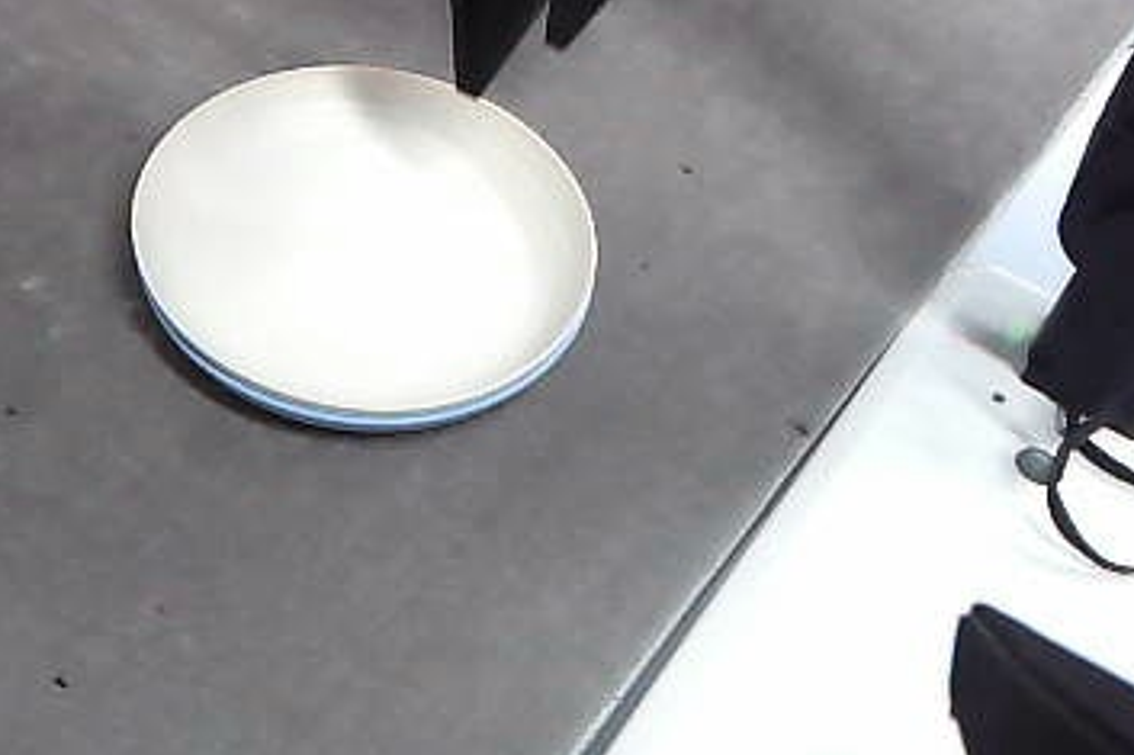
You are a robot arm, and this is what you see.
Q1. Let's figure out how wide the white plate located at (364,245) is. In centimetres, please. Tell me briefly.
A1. In reality, the white plate located at (364,245) is 20.1 cm wide.

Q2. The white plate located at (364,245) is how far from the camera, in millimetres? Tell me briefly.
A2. The estimated depth of the white plate located at (364,245) from the camera is 654 mm.

